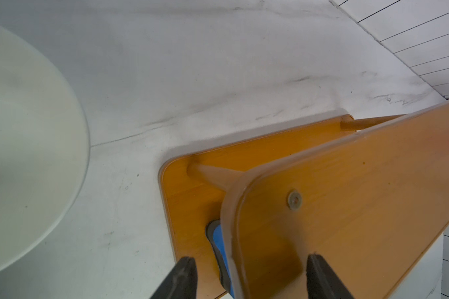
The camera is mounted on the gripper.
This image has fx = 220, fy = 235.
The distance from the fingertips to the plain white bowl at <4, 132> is 18 centimetres.
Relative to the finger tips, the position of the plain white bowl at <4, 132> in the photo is higher.
